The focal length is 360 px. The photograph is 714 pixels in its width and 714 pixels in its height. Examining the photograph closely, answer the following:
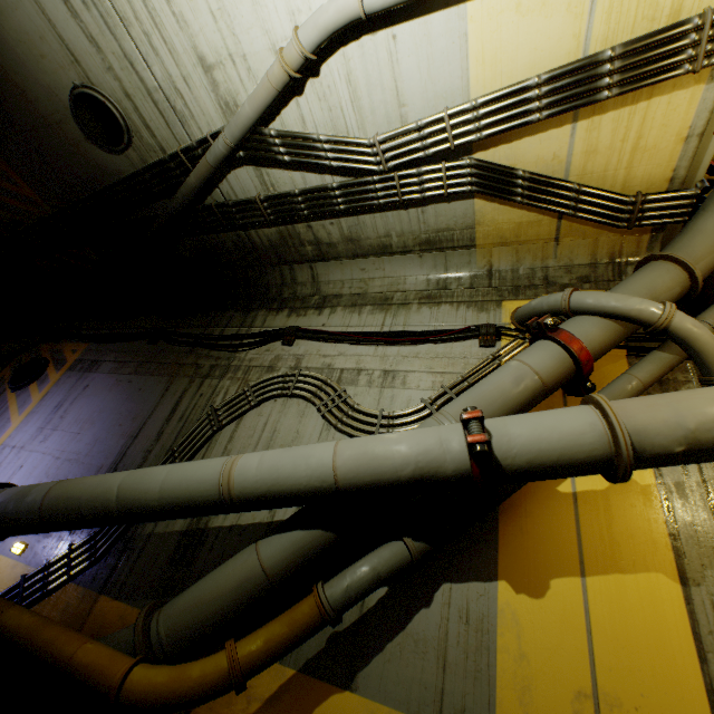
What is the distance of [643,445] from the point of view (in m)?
2.38

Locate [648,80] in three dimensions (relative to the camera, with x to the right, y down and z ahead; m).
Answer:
(2.71, -2.56, 3.31)

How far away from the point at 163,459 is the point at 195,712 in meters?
2.75

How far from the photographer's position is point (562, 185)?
4.23 m

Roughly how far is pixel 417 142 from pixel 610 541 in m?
4.53

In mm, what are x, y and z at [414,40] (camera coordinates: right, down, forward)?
(581, -3196, 3607)

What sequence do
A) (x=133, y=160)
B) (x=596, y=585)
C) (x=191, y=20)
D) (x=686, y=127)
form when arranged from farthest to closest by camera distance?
1. (x=133, y=160)
2. (x=191, y=20)
3. (x=686, y=127)
4. (x=596, y=585)

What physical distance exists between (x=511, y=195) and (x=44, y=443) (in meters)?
8.05

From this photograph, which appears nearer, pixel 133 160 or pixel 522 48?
pixel 522 48

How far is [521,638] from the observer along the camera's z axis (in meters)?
2.81

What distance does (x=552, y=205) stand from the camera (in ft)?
14.6

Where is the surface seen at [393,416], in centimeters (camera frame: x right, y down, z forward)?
(44, 72, 430)

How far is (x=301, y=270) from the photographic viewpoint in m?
6.46

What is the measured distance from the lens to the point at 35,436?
609cm

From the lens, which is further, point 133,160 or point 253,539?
point 133,160

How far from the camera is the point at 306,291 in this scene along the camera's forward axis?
6.47 metres

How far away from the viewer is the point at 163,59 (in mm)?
4305

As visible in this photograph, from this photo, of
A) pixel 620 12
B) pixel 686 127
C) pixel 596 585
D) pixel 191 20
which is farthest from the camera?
pixel 191 20

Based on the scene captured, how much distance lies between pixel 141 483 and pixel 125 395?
3491 millimetres

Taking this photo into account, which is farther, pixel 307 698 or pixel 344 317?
pixel 344 317

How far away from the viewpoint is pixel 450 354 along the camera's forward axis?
473cm

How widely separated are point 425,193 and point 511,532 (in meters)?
4.07

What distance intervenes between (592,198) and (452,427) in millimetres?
3530
